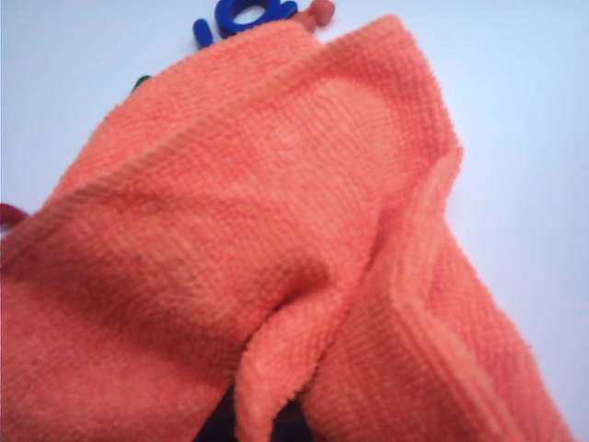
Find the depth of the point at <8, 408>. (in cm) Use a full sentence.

The camera is separated from the point at <8, 408> by 9.2cm.

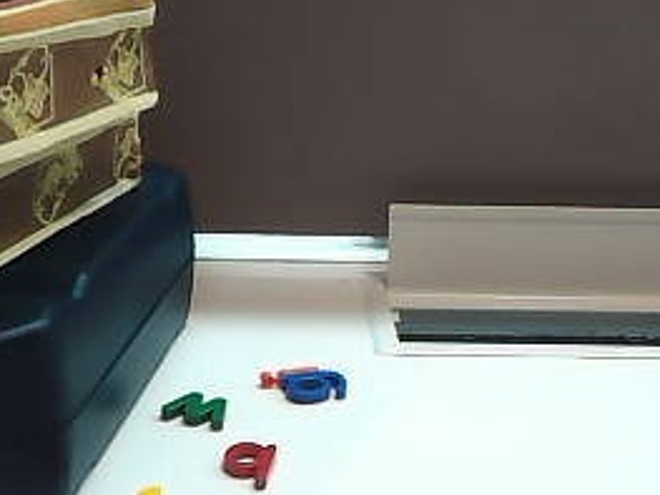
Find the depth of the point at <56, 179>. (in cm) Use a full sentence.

The camera is separated from the point at <56, 179> by 52.1cm.

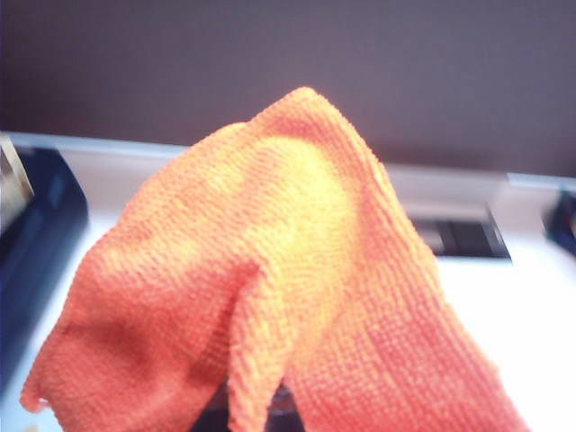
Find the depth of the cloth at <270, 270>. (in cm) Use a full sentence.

The camera is separated from the cloth at <270, 270> by 10.3cm.

